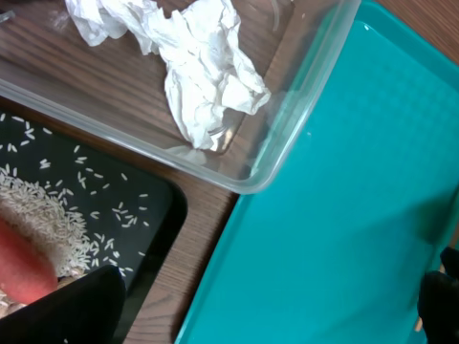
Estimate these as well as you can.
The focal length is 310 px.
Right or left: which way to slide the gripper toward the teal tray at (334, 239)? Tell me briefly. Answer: Looks like right.
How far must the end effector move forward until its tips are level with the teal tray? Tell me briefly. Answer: Still 7.9 inches.
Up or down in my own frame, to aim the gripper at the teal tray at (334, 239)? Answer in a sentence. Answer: Move the gripper down.
